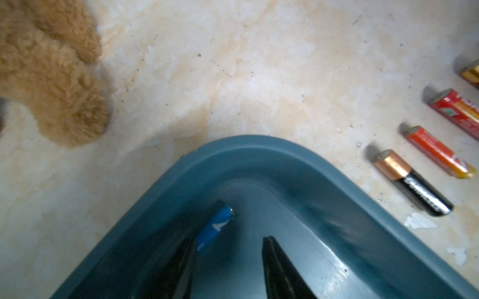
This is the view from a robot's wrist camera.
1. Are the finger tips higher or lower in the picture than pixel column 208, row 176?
The finger tips are lower in the picture.
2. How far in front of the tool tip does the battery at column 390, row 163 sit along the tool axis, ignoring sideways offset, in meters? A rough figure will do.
Approx. 0.04 meters.
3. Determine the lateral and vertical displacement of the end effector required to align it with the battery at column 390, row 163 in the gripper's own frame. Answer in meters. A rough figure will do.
Move 0.11 meters right and 0.03 meters up.
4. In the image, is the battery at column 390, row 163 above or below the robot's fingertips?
In the image, the battery at column 390, row 163 is above the robot's fingertips.
